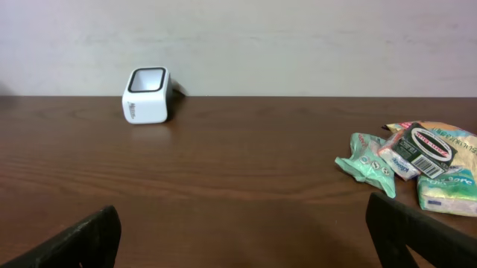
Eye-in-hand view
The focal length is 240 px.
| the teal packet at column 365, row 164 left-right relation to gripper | right |
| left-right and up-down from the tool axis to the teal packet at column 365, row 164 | 17.7 centimeters right, then 10.7 centimeters down |
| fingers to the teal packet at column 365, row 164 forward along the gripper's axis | 21.4 centimeters |
